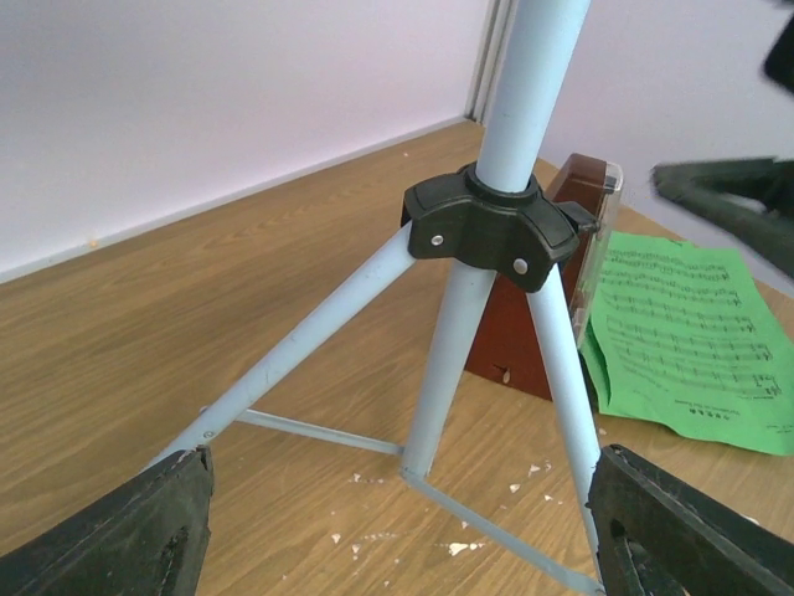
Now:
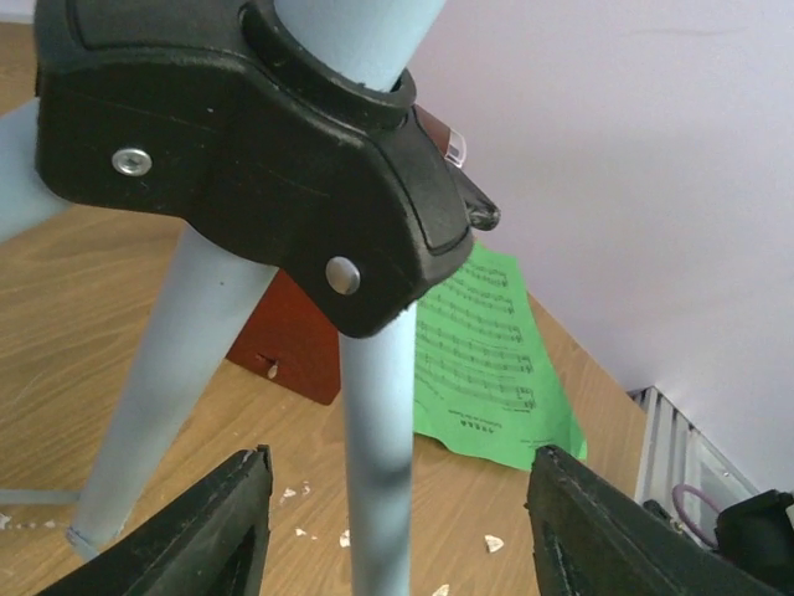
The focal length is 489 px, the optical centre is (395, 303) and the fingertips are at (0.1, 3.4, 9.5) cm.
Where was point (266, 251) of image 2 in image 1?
[489, 263]
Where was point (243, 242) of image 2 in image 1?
[479, 261]
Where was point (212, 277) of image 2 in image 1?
[467, 281]
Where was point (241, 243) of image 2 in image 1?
[478, 262]
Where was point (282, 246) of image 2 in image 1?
[494, 260]
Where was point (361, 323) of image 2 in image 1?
[533, 284]
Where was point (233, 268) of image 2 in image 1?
[476, 275]
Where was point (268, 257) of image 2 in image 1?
[490, 266]
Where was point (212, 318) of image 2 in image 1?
[469, 302]
